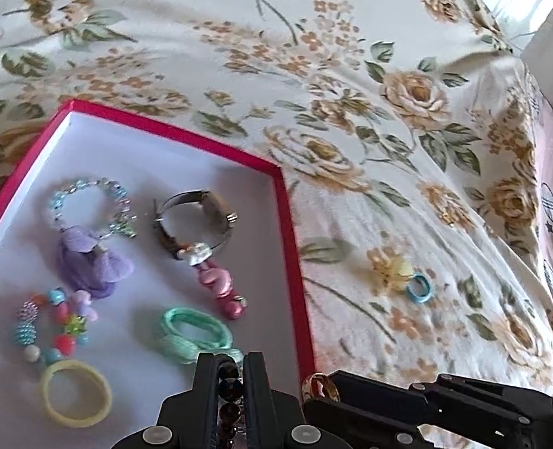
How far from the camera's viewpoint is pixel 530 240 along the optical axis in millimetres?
669

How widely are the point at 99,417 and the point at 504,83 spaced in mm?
1004

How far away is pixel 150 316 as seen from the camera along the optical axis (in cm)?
21.2

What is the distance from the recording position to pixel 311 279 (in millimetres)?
309

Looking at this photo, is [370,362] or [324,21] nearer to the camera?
[370,362]

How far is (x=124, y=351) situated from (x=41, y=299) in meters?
0.058

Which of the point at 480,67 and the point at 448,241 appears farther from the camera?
the point at 480,67

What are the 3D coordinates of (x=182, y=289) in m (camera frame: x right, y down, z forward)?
(-0.063, 0.043, 0.239)

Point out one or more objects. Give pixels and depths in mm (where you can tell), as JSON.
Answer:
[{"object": "mint hair tie", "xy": [192, 331]}, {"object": "shallow red box", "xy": [284, 233], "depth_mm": 311}, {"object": "metal bangle watch", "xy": [195, 221]}, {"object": "purple flower", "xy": [90, 233], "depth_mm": 213}, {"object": "pink charm", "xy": [219, 290], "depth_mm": 236}, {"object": "multicolour bead bracelet", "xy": [52, 325]}]

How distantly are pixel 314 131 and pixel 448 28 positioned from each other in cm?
51.4

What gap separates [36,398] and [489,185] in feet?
2.820

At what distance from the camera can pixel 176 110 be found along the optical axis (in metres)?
0.391

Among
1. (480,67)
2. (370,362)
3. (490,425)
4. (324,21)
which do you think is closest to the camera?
(490,425)

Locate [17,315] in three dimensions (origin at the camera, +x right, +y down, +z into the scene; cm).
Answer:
(-14.1, 4.7, 16.1)

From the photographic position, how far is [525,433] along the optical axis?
0.130 m

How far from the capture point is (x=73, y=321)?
17.4cm

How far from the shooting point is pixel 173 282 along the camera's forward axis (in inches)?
9.39

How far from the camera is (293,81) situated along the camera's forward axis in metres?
0.574
